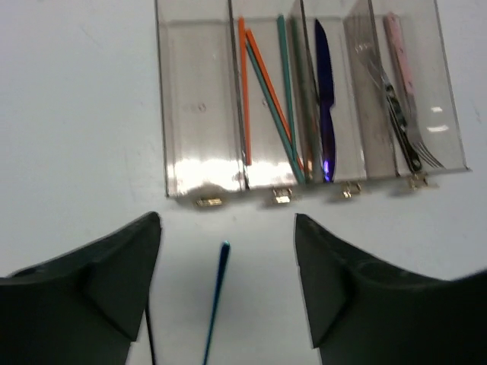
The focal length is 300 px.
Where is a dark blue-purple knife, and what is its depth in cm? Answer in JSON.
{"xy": [325, 99], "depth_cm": 36.8}
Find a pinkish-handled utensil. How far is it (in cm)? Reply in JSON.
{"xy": [397, 46], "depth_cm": 37.7}
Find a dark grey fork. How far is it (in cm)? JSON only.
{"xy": [403, 137], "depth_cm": 37.2}
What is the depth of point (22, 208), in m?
0.330
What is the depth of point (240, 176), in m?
0.354
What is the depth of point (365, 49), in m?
0.378
